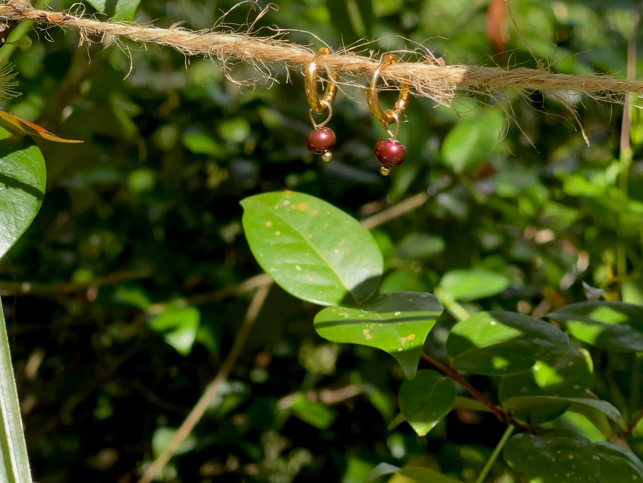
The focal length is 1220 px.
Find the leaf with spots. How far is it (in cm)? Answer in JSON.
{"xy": [312, 247], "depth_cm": 34.4}
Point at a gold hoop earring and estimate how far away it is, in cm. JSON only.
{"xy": [387, 119], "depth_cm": 29.0}
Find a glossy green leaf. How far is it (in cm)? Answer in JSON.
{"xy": [9, 184], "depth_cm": 28.7}
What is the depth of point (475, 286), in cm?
46.5
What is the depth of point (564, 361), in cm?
34.2
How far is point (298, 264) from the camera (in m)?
0.34
